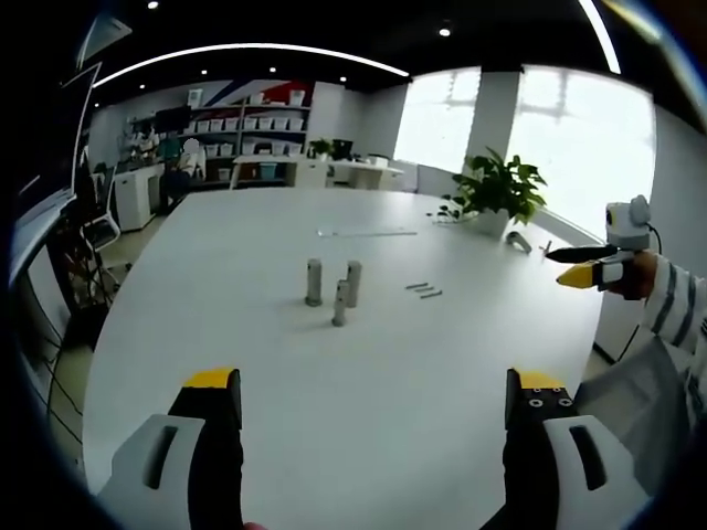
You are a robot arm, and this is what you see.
(1) Range to point (368,256)? Roughly is fine.
Solution: 0.5 metres or so.
(2) Report the depth value at point (261,133). Roughly is fine.
Solution: Roughly 4.1 metres.
(3) Compare the depth of point (365,129) and point (541,189); which is closer to the camera?
Solution: point (541,189)
(4) Taking 1 metre as the threshold, is point (372,213) beyond it from the camera? Return a boolean.
Solution: False
(5) I'm wondering how far point (368,256) is from point (365,129). Roughly is fine.
Solution: Around 5.6 metres, point to point.
